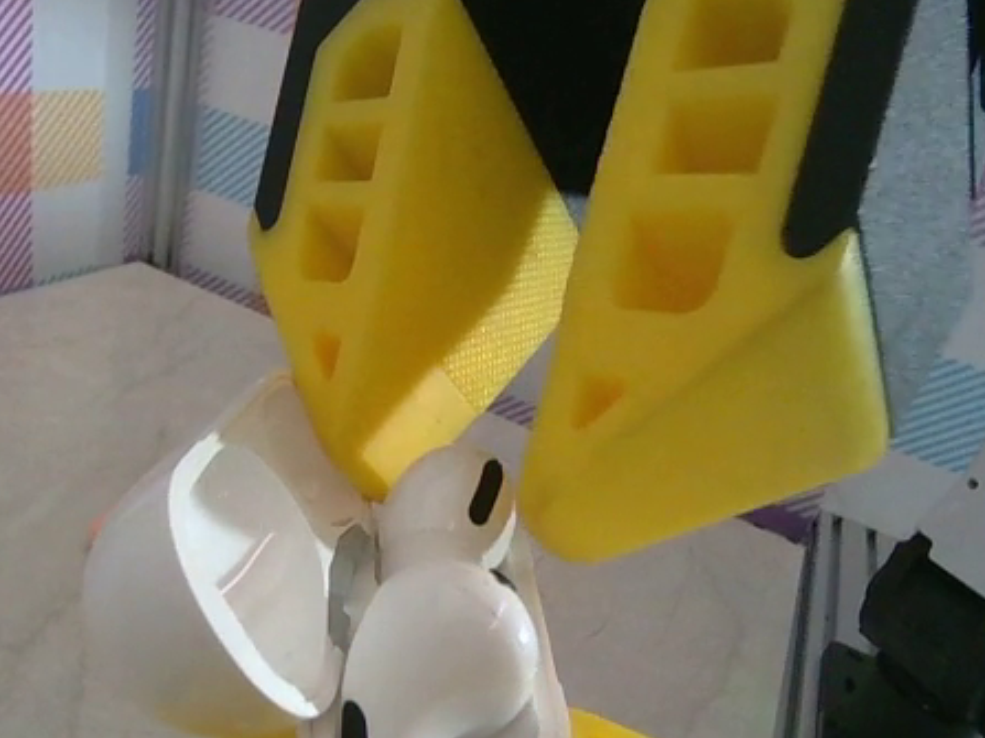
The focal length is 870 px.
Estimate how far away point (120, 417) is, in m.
0.640
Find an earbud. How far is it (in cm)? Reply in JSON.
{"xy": [444, 657], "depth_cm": 6.1}
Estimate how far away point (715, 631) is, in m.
0.576
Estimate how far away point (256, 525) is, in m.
0.070
